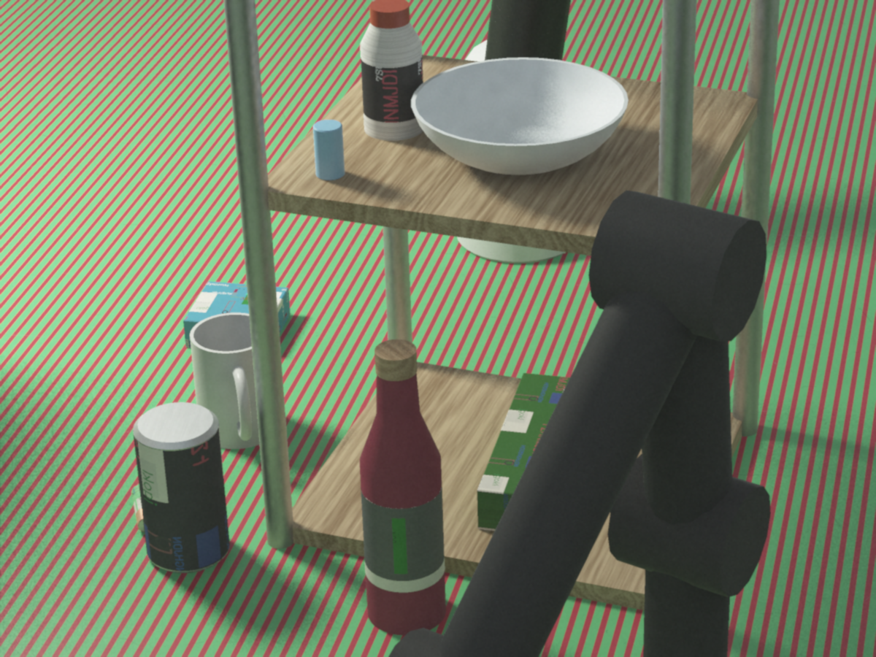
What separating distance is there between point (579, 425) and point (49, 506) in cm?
67.1

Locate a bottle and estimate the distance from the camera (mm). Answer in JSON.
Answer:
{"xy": [401, 502], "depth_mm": 1595}

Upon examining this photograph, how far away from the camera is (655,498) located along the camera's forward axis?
54.92 inches

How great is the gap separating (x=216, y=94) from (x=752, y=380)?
922 millimetres

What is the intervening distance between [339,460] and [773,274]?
0.526m

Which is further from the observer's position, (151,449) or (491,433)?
(491,433)

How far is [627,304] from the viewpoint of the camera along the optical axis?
1291 mm

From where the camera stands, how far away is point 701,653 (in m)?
1.450

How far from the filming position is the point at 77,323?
2085mm

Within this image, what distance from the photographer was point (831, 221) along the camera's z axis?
7.299ft

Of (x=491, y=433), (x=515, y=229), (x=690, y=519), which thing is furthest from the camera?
(x=491, y=433)

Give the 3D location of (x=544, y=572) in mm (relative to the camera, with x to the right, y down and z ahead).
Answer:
(62, 143, 1292)

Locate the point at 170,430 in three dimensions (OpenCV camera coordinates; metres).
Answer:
(-0.205, 0.078, 1.686)

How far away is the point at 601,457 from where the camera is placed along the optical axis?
1.289 metres

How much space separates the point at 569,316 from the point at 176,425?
506 millimetres

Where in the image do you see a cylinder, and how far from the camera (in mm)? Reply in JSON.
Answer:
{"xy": [328, 150], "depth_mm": 1607}

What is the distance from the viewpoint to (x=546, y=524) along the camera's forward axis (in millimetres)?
1290

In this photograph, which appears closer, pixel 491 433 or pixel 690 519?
pixel 690 519

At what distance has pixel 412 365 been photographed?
1562mm
